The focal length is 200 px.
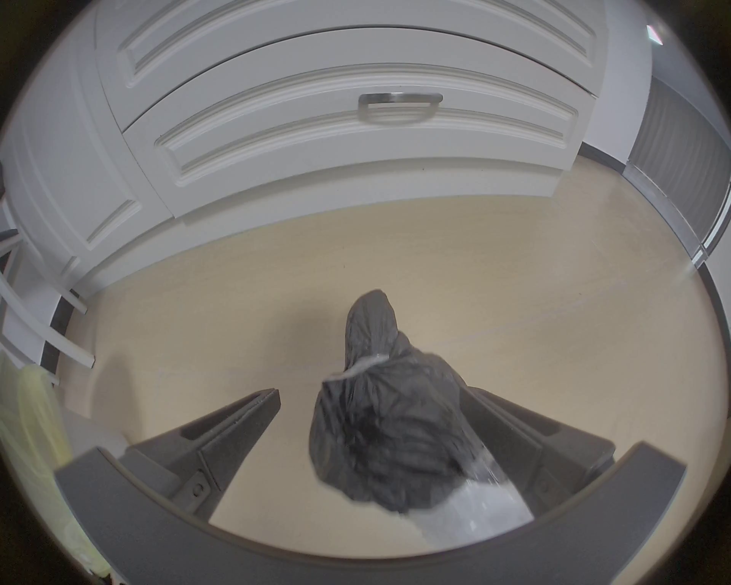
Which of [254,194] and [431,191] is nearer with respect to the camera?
[254,194]

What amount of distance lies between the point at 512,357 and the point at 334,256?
9.78 inches

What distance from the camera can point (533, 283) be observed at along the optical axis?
21.7cm

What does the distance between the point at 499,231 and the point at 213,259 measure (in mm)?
494

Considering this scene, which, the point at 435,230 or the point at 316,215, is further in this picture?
the point at 316,215

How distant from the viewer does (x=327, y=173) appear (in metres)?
0.27

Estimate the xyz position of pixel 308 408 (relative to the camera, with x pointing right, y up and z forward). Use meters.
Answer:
(-0.052, -0.107, 0.163)

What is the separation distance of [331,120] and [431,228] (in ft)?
0.68

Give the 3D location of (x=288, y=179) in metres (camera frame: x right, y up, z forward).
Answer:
(-0.117, 0.171, 0.264)

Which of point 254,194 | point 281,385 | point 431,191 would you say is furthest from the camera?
point 431,191

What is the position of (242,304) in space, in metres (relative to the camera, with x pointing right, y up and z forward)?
(-0.163, -0.016, 0.236)

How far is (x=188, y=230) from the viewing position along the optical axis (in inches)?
11.48

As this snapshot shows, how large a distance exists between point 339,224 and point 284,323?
0.18 metres

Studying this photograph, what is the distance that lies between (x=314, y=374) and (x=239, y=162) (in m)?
0.30

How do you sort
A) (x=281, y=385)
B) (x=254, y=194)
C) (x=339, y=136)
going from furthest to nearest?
(x=254, y=194) > (x=339, y=136) > (x=281, y=385)

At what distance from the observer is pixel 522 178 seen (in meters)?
0.29

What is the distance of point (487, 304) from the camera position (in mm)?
207

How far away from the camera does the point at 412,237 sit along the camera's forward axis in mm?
278

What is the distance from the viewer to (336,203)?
31.8 cm

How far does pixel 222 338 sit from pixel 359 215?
272 mm

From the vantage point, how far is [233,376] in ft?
0.60

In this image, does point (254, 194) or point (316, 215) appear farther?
point (316, 215)

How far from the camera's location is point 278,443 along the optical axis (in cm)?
14.4
